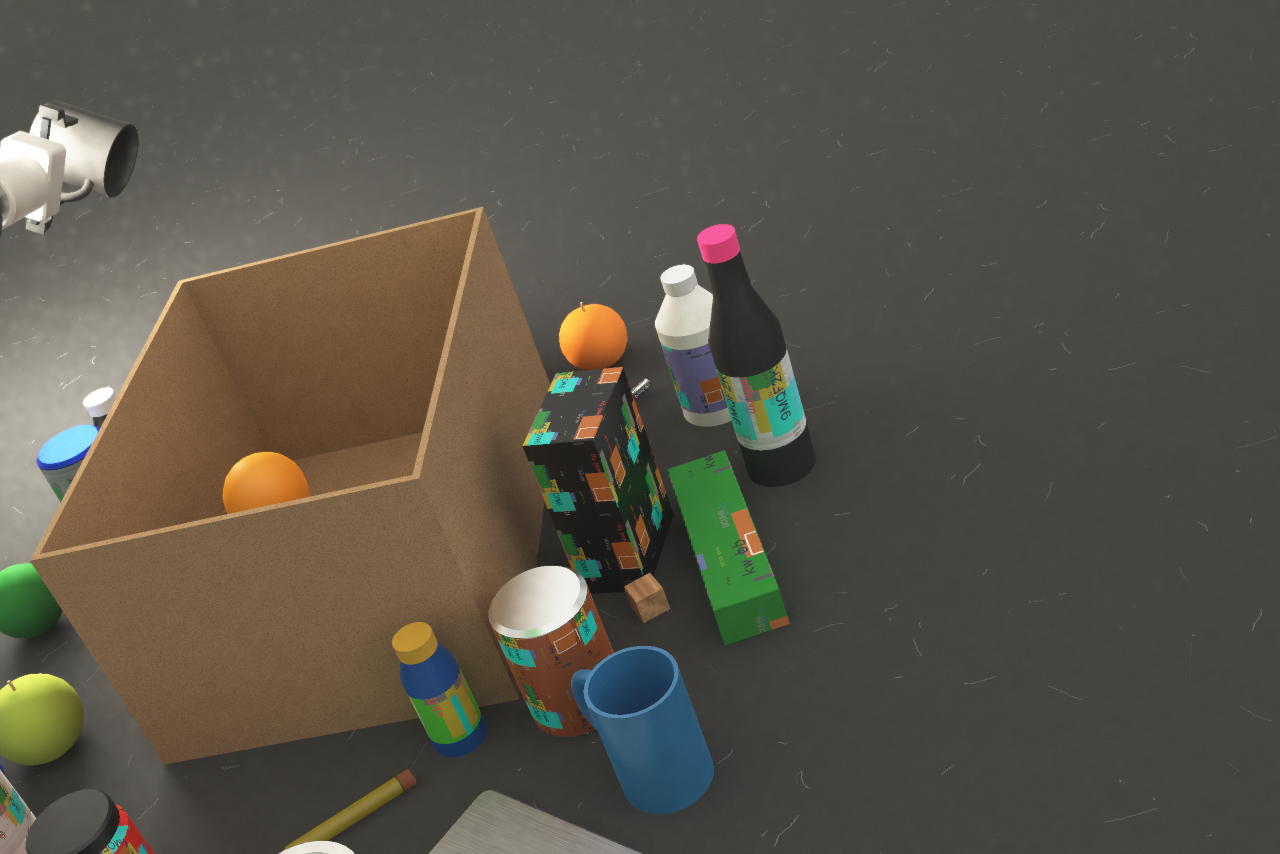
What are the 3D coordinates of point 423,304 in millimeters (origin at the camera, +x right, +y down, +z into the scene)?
(-201, -114, 1455)

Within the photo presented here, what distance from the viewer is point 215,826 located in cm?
117.7

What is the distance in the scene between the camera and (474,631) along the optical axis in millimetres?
1157

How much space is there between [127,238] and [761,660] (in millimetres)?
1359

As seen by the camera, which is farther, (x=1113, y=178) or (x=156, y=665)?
(x=1113, y=178)

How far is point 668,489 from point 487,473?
189 millimetres

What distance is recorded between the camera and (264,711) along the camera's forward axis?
3.978ft

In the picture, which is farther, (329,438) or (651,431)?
(329,438)

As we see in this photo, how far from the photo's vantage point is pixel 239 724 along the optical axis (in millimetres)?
1222

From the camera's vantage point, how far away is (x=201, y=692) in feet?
3.945

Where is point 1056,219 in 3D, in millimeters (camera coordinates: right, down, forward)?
(410, -204, 1539)

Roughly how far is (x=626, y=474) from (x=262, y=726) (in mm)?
346

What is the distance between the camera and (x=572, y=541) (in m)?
1.242

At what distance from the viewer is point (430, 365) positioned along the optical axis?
1.494m

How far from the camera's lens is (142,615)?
115.7 cm

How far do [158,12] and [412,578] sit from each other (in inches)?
89.89

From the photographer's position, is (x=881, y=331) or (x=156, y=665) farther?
(x=881, y=331)
